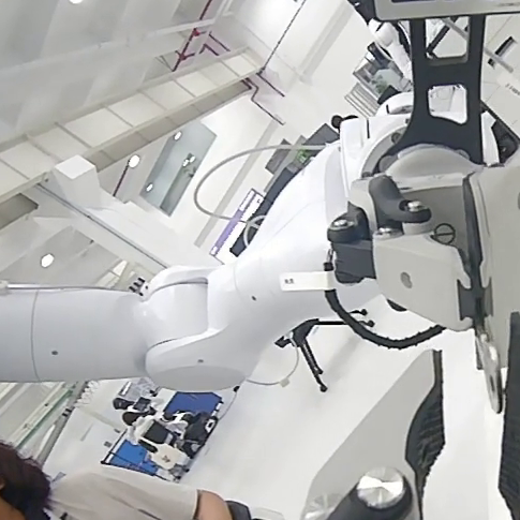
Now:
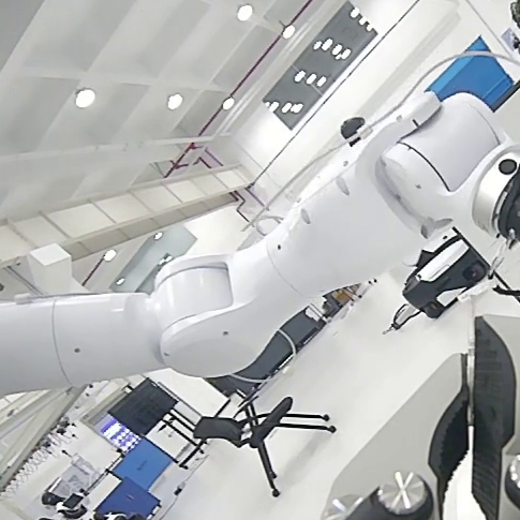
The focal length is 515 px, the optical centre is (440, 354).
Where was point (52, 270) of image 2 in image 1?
[80, 183]
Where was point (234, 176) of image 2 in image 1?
[243, 61]
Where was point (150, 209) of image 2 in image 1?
[164, 108]
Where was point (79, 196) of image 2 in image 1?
[92, 101]
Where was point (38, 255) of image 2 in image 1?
[63, 169]
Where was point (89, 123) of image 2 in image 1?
[87, 20]
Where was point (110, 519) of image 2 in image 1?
[179, 417]
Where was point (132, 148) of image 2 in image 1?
[135, 43]
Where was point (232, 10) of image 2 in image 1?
out of view
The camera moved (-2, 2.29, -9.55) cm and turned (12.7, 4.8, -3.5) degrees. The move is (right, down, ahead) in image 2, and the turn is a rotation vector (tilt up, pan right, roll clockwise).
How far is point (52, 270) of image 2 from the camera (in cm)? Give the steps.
Match in image 1: (80, 183)
Lens distortion: too large to triangulate
Depth by eye: about 483.6 cm
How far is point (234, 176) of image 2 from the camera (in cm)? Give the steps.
Match in image 1: (243, 61)
Lens distortion: too large to triangulate
Depth by eye: about 619.8 cm
